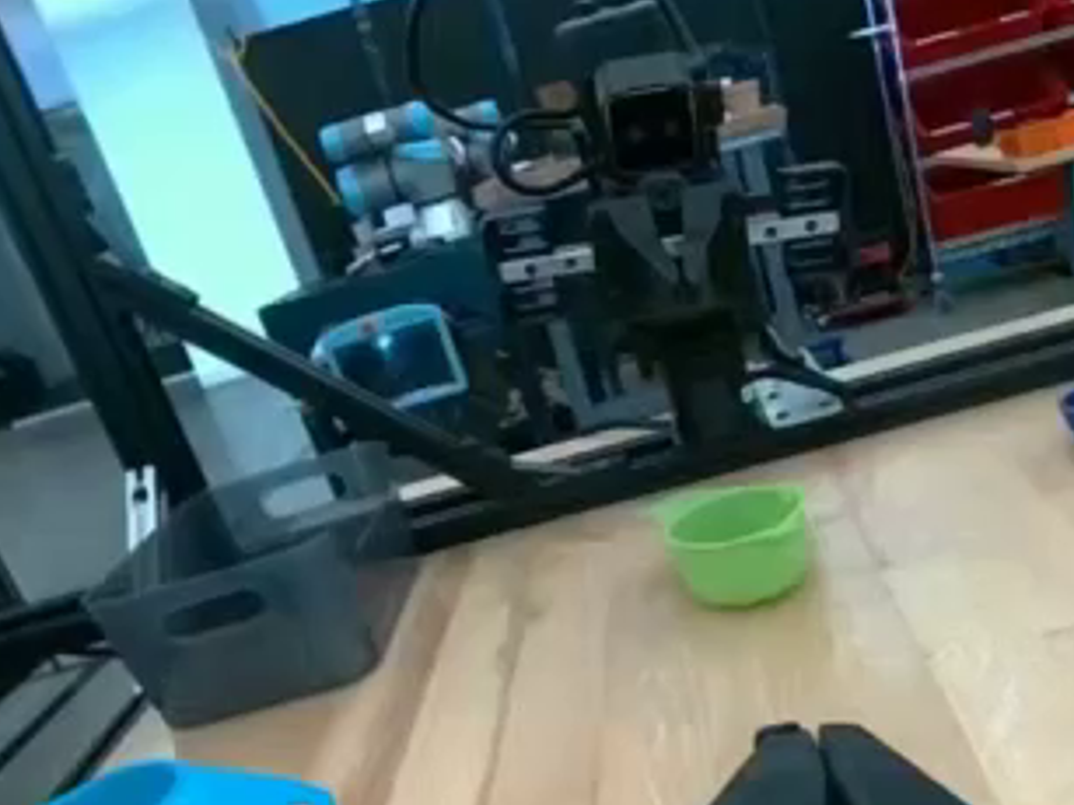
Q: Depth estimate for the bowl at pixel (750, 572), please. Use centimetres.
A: Approx. 48.7 centimetres
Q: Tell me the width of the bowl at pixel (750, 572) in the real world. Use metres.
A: Approx. 0.059 metres
